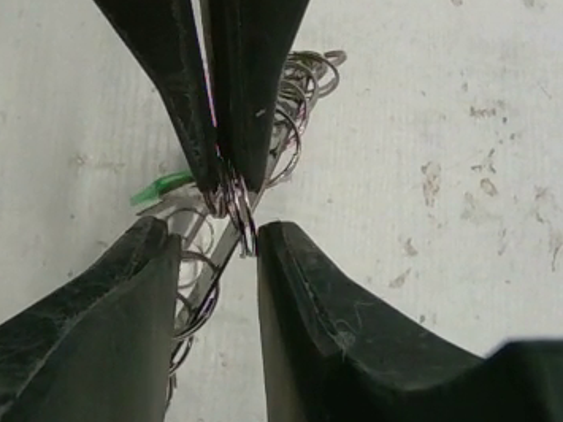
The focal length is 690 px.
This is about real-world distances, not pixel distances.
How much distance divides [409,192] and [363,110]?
1.78 inches

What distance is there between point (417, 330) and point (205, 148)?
2.56 inches

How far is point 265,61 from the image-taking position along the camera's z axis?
121 mm

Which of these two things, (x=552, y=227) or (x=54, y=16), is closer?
(x=54, y=16)

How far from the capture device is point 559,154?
0.370 metres

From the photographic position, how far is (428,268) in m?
0.334

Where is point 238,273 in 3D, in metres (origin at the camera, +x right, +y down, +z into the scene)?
(-0.019, 0.027, 0.302)

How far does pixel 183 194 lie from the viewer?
0.291 m

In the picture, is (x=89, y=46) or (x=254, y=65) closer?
(x=254, y=65)

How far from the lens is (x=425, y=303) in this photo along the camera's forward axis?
1.085 feet

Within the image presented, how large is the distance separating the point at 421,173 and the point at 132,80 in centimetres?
14.5

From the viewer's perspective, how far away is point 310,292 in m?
0.101

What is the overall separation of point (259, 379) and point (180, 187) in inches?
3.45

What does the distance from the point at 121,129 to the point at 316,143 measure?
9.1 centimetres

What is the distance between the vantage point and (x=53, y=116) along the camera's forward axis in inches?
11.14

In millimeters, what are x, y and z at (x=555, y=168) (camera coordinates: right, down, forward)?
(142, -23, 368)

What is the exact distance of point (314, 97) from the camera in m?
0.318

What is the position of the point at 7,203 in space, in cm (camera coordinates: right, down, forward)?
(-11.1, -0.3, 27.2)

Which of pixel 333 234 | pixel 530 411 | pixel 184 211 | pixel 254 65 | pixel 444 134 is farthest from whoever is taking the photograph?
pixel 444 134

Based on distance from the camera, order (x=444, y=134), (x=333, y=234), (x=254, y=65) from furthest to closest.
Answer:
(x=444, y=134)
(x=333, y=234)
(x=254, y=65)

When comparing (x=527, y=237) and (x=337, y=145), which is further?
(x=527, y=237)

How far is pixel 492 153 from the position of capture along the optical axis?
0.356 meters

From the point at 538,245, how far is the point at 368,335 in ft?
0.974
